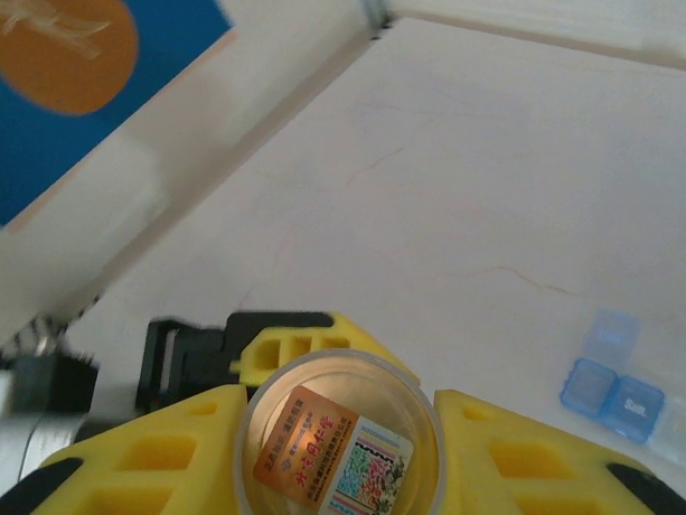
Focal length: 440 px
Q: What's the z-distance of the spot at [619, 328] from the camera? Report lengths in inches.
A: 13.8 inches
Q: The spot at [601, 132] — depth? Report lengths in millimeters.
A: 454 millimeters
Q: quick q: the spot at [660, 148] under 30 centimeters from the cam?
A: no
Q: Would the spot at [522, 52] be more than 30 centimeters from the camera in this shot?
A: yes
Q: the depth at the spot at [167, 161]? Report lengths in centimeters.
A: 64.9 centimeters
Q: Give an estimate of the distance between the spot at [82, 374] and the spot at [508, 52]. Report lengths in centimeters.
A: 61.1 centimeters
